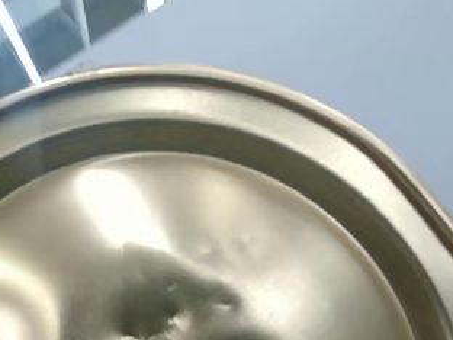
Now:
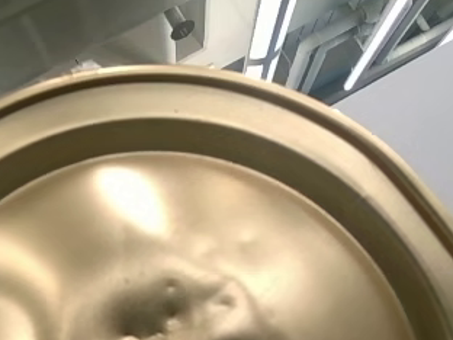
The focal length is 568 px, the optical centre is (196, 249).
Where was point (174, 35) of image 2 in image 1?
out of view
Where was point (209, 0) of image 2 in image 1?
out of view
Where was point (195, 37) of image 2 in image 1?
out of view
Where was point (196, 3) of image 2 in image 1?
out of view
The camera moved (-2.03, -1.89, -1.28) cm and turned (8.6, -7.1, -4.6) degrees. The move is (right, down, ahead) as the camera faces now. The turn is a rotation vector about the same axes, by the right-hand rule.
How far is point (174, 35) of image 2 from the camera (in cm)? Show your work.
In image 1: out of view, so can't triangulate
Depth by eye ≈ 152.5 cm
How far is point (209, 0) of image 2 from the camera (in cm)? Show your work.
In image 1: out of view, so can't triangulate
Depth by eye ≈ 163.0 cm
